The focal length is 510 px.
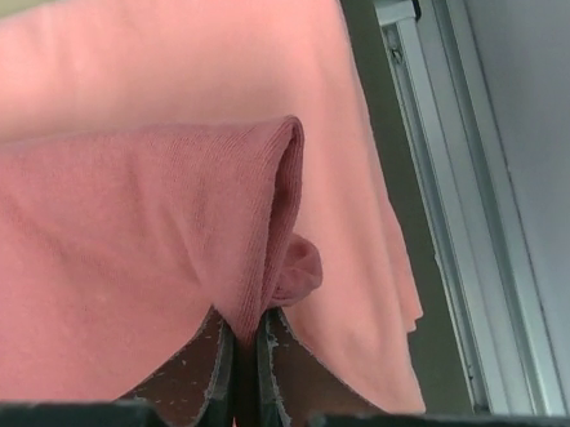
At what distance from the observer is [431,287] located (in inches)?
9.86

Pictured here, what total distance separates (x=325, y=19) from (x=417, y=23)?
11.1 cm

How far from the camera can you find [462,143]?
0.983ft

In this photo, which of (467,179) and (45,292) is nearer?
(45,292)

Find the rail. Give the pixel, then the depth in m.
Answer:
(455,183), 0.290 m

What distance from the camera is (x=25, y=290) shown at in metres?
0.182

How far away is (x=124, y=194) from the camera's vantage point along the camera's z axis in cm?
16.0

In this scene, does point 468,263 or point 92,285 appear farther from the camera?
point 468,263

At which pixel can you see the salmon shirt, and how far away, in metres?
(107, 54), 0.211 metres

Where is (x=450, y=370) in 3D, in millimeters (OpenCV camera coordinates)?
(82, 78, 249)

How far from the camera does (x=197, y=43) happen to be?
20.6cm

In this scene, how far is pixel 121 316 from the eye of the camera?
176 mm

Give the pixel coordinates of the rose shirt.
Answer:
(43, 258)

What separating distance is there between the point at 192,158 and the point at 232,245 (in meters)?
0.030

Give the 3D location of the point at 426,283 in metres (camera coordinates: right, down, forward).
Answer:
(0.069, 0.035, 0.251)

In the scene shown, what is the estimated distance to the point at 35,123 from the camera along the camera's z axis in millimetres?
215

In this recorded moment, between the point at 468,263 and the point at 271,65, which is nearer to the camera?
the point at 271,65

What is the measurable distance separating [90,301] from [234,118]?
9.0 cm

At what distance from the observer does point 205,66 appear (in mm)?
206

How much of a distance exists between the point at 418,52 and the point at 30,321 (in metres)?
0.233
